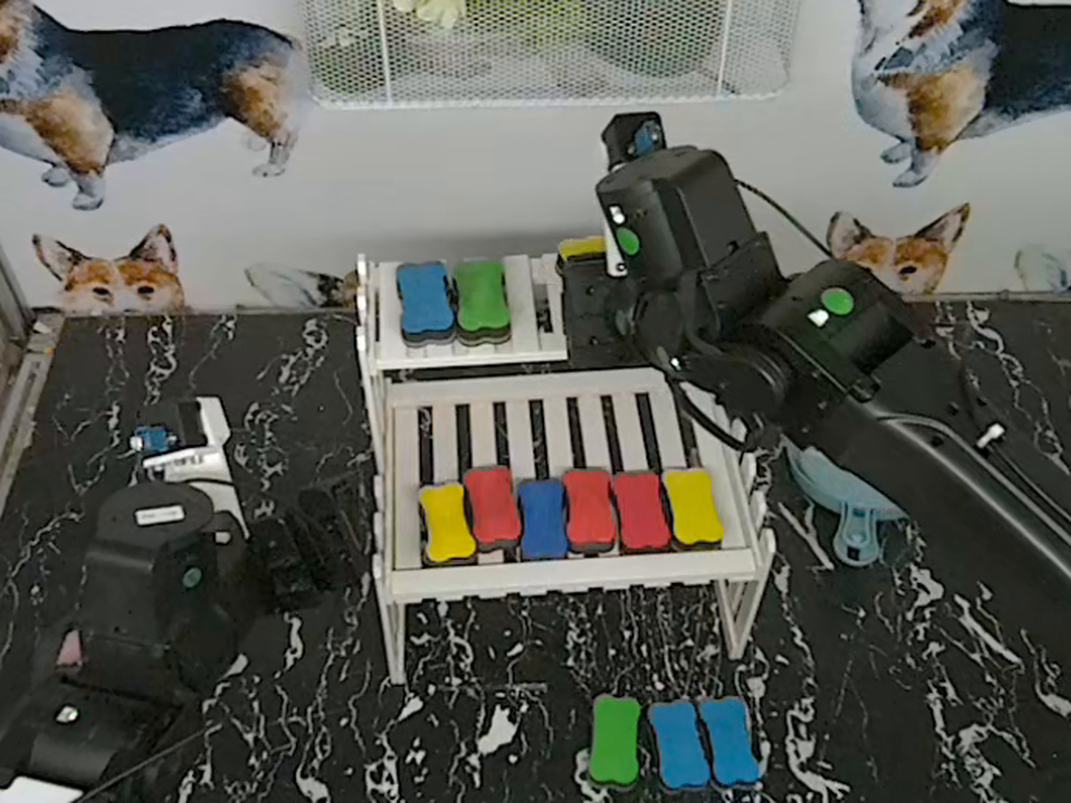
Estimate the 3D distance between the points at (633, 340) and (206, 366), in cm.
66.8
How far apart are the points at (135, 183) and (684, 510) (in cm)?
64.2
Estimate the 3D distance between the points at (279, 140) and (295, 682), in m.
0.516
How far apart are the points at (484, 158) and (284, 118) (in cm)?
19.5
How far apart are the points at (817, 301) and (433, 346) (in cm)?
34.8
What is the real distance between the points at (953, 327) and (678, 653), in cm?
50.4
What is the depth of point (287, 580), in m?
0.699
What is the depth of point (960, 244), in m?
1.237
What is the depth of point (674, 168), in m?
0.576
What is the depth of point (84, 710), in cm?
56.2
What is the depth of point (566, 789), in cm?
91.1
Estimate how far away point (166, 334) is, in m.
1.231
